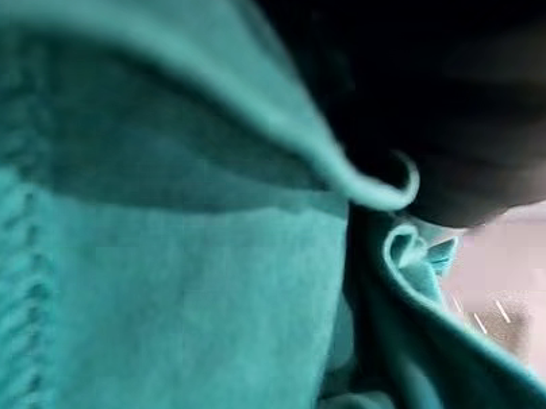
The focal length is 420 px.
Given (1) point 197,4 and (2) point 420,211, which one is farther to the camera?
(2) point 420,211

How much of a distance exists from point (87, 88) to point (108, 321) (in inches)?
1.40

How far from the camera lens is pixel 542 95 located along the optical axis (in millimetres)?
72

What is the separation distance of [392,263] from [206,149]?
0.140 feet

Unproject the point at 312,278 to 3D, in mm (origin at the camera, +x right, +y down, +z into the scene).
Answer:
(7, 14, 77)

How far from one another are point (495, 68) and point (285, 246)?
0.047 m

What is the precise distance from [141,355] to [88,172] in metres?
0.029

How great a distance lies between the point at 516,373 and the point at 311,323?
0.036 m

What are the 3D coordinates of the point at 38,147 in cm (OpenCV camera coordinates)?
(-3.3, -0.8, 6.2)

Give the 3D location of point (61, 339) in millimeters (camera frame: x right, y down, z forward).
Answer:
(-31, 20, 60)

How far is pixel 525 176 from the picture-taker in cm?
9.0

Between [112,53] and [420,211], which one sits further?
[420,211]

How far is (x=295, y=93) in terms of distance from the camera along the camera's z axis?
72 millimetres

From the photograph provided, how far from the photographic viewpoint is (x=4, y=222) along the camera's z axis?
63 millimetres

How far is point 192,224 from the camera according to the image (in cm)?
8.2

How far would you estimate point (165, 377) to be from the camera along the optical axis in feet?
0.193

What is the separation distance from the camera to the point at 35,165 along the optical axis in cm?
6.2

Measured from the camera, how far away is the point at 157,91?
0.241 feet

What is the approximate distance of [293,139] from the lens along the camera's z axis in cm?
7.8

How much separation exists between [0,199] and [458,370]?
0.080 m

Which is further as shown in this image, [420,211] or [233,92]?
[420,211]
